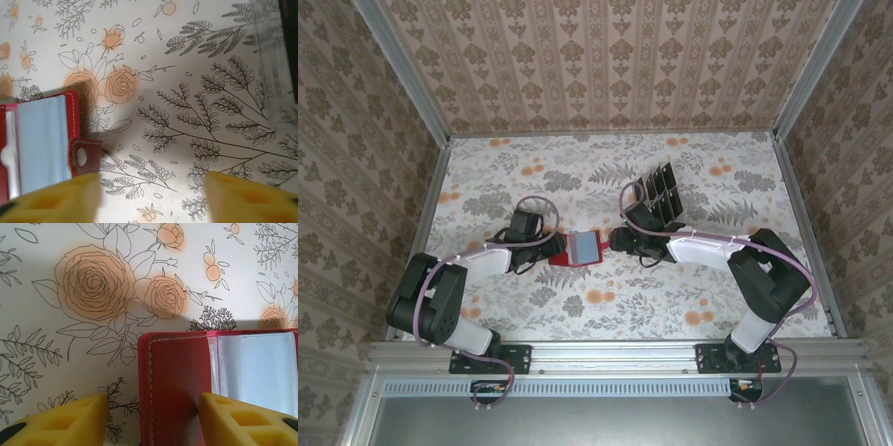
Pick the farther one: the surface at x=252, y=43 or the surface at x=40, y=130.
surface at x=40, y=130
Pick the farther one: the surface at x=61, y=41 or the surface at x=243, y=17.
surface at x=61, y=41
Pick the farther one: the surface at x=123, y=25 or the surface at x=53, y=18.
surface at x=53, y=18
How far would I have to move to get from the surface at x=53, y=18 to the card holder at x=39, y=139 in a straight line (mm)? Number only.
113
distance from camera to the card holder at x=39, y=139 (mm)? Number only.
149
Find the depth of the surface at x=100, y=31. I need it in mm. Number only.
148
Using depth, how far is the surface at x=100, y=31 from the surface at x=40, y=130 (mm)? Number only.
95
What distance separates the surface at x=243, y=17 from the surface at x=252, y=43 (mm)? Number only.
17
